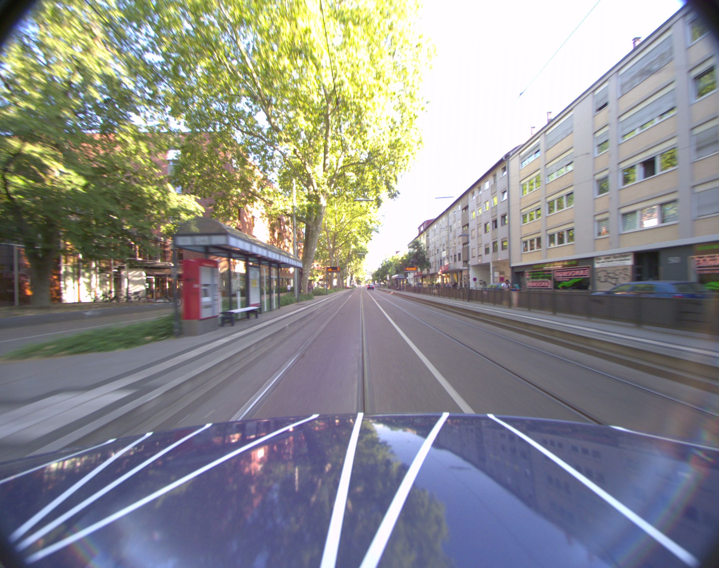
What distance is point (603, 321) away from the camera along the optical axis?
7540 mm

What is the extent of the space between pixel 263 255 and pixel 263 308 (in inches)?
204

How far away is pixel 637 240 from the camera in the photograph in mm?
14766

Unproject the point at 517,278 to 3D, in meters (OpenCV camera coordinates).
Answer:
(16.70, -0.87, 26.87)

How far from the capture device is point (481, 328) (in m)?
9.13

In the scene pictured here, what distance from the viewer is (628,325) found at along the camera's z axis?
6789mm

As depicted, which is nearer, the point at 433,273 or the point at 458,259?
the point at 458,259

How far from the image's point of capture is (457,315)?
1207 centimetres

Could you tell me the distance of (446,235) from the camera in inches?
1908

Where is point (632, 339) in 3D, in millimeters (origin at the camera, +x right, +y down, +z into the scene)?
(6326, 1223, 5883)

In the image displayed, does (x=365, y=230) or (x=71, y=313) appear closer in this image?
(x=71, y=313)

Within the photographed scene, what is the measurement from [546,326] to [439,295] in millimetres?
16071

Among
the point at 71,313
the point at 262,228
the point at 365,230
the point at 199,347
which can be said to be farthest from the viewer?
the point at 365,230

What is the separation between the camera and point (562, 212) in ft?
66.0

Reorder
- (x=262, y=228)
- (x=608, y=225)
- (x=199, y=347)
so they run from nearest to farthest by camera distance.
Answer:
(x=199, y=347), (x=608, y=225), (x=262, y=228)

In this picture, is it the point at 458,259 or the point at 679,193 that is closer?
the point at 679,193

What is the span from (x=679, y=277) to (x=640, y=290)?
3.90m

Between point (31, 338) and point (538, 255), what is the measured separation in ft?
102

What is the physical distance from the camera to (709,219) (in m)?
11.7

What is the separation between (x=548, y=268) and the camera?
22.0 meters

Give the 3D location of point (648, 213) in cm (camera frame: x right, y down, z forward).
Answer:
(1635, -415, 1433)

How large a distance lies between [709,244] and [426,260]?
40310 millimetres

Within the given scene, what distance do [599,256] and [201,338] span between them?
2298cm
